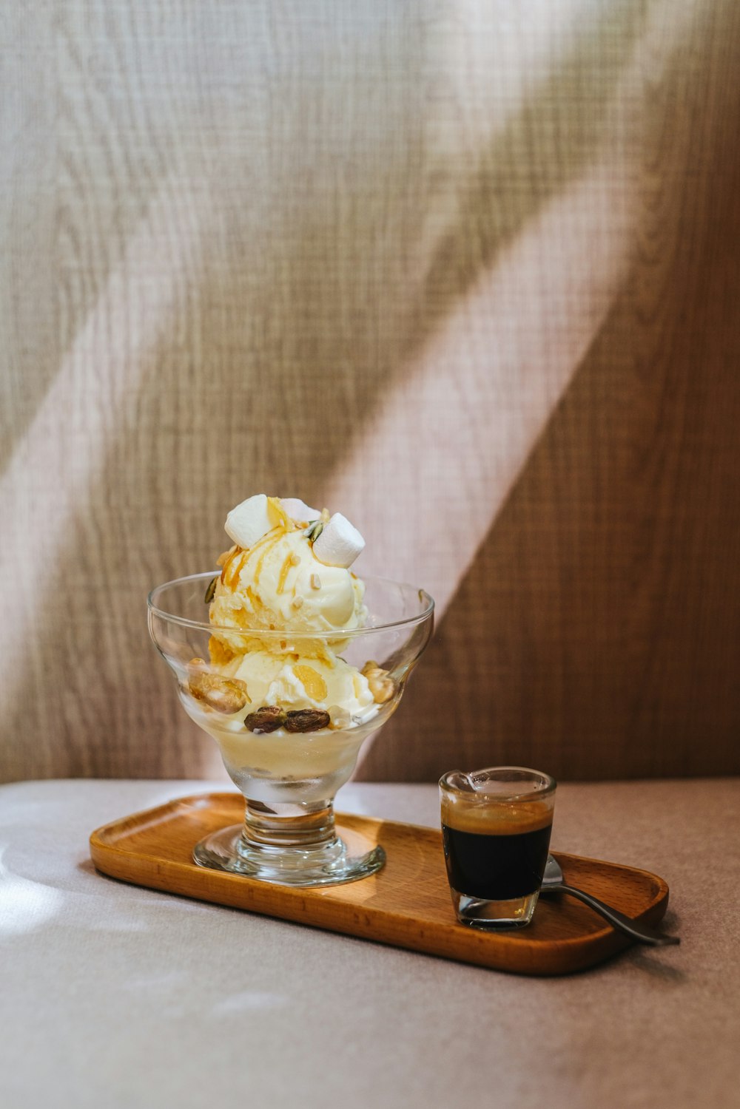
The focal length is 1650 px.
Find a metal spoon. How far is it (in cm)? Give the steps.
Position in the image: (602, 909)
Opposite edges: (545, 874), (679, 943)
Apparent span = √((679 - 545)² + (943 - 874)²) = 151 px
Actual span ≈ 5.8 cm
Distance = focal length × actual span / apparent span = 1650 × 5.8 / 151 = 63.4 cm
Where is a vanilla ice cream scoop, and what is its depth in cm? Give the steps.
Position in the image: (288, 611)
Opposite edges: (254, 498), (334, 727)
Apparent span = √((334 - 254)² + (727 - 498)²) = 243 px
Actual span ≈ 10.2 cm
Distance = focal length × actual span / apparent span = 1650 × 10.2 / 243 = 69.3 cm
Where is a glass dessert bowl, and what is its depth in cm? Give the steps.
Position in the image: (288, 718)
Opposite edges: (232, 554), (292, 884)
Apparent span = √((292 - 232)² + (884 - 554)²) = 335 px
Actual span ≈ 14.2 cm
Distance = focal length × actual span / apparent span = 1650 × 14.2 / 335 = 69.9 cm
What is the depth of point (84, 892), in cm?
70.4
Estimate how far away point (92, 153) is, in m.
0.82
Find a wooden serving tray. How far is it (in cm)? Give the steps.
Position in the image: (382, 895)
Opposite edges: (90, 842), (653, 922)
Apparent span = √((653 - 90)² + (922 - 842)²) = 569 px
Actual span ≈ 23.3 cm
Distance = focal length × actual span / apparent span = 1650 × 23.3 / 569 = 67.6 cm
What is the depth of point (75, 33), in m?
0.81
